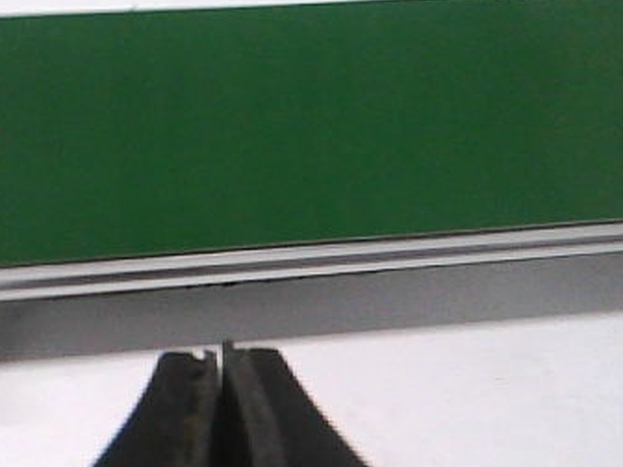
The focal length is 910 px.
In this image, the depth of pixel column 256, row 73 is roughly 421 mm.
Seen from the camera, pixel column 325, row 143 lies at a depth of 399 mm.
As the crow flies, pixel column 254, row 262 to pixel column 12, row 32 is 168 mm.
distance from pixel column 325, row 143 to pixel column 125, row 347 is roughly 127 mm
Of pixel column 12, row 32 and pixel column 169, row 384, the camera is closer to pixel column 169, row 384.
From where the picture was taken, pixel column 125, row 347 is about 400 mm away.
